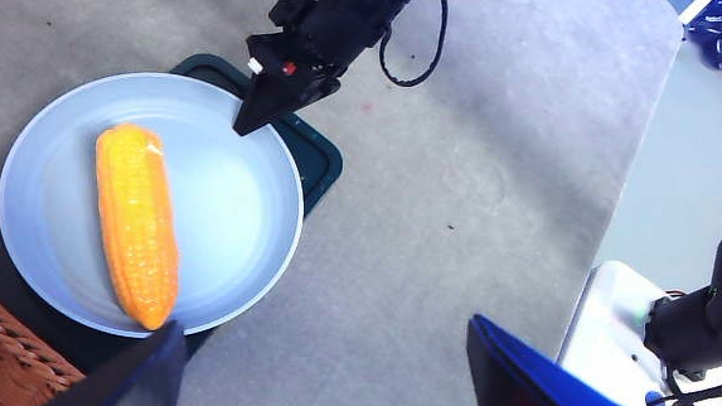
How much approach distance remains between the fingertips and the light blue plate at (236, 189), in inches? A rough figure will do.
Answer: 13 in.
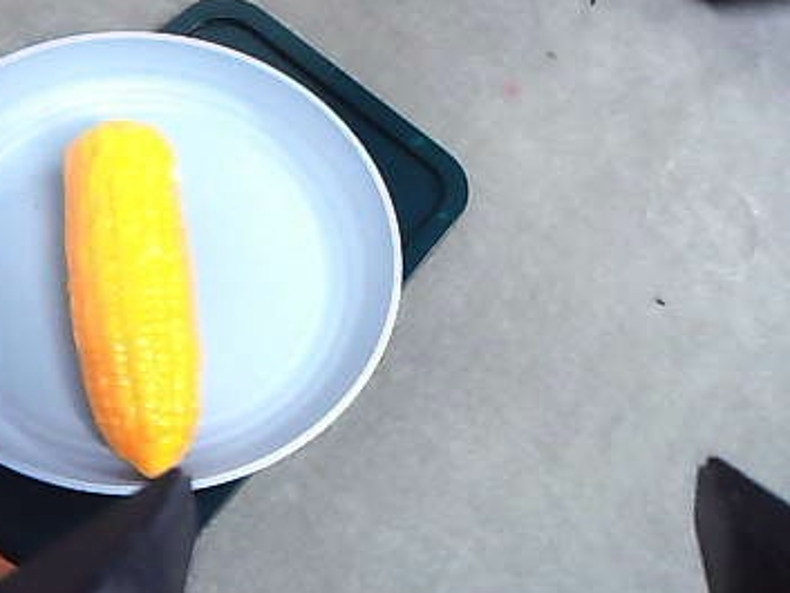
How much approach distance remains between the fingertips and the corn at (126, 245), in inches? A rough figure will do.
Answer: 10 in.
